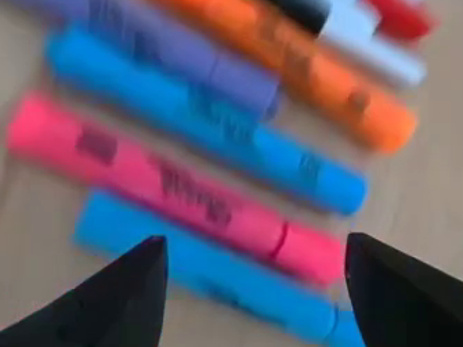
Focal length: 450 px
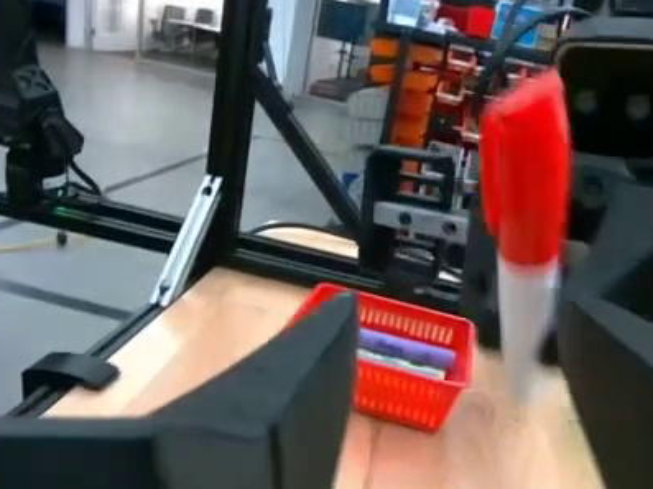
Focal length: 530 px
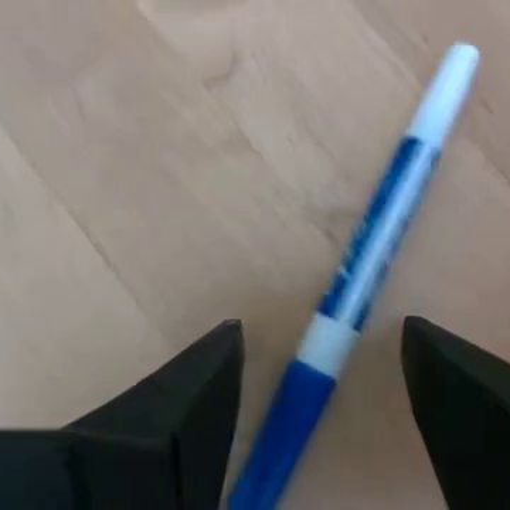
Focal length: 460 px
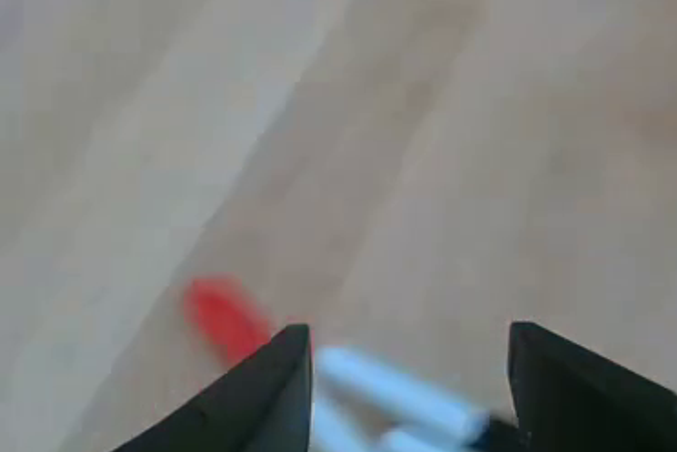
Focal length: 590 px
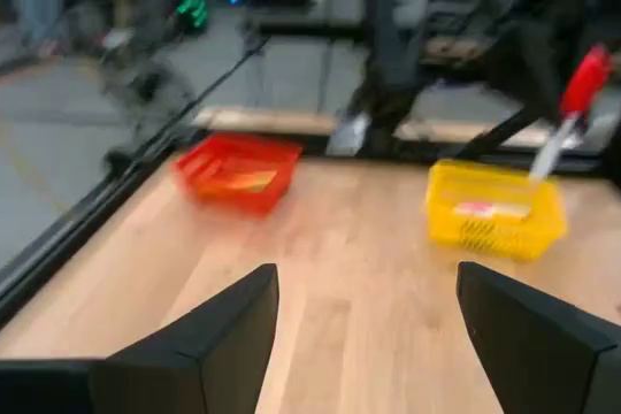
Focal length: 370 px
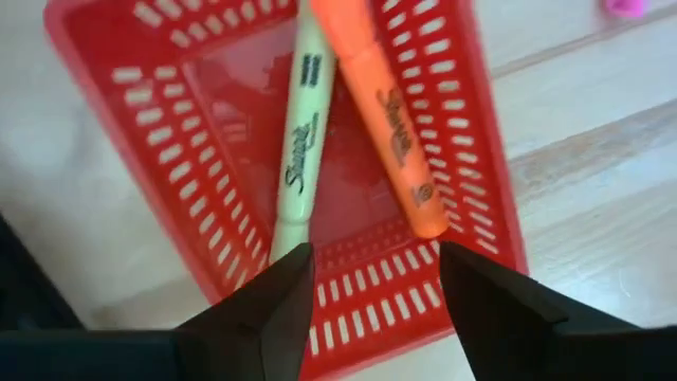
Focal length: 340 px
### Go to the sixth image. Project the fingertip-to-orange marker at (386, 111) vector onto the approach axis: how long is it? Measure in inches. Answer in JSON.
{"result_in": 1.8}

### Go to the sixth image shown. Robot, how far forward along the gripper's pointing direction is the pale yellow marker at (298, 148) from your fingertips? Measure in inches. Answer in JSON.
{"result_in": 2.1}

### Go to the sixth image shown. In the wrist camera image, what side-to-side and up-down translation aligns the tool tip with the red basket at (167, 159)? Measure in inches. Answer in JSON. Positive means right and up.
{"right_in": -3.2, "up_in": 0.8}

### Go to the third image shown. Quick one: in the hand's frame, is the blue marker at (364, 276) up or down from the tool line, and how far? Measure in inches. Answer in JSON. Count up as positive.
{"up_in": 0.5}

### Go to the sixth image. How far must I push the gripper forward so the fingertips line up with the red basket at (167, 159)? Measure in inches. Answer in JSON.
{"result_in": 1.5}

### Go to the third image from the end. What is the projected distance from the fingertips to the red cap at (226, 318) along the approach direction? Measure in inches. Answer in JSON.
{"result_in": 2.7}

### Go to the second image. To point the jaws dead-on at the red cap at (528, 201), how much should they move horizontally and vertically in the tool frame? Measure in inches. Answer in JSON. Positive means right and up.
{"right_in": 0.6, "up_in": 0.8}

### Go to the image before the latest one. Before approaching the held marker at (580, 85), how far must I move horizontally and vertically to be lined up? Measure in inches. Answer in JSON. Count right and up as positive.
{"right_in": 6.0, "up_in": 2.0}

